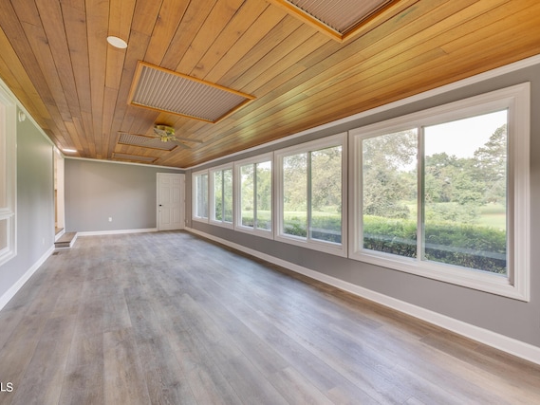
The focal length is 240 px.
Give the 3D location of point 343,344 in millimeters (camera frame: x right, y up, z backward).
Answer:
(620, -1209, -2081)

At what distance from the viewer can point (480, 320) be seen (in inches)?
85.0

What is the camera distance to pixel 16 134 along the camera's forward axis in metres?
3.03

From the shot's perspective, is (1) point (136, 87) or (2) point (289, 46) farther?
(1) point (136, 87)

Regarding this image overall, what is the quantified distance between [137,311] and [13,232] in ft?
6.42

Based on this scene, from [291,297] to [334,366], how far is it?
126 centimetres

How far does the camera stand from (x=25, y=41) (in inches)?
70.6

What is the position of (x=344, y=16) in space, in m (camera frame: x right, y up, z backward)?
(0.45, 1.14, -1.49)

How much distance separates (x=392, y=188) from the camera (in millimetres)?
2931

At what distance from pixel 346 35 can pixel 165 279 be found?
3.67m

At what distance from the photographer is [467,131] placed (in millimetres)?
2344

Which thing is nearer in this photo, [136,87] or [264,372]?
[264,372]

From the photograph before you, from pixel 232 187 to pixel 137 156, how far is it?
9.98ft

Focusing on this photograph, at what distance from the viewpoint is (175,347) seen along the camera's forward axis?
201cm

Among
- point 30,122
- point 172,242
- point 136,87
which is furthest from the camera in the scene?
point 172,242

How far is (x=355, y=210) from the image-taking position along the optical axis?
3236mm

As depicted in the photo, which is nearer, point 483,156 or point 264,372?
point 264,372

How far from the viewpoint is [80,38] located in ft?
5.68

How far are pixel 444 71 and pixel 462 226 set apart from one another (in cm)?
144

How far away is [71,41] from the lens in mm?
1763

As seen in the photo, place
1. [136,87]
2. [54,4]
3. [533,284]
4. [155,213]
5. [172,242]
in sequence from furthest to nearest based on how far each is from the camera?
[155,213], [172,242], [136,87], [533,284], [54,4]

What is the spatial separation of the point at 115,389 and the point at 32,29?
247 cm

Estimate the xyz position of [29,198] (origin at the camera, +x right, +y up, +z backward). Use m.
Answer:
(-3.61, 0.06, -3.63)
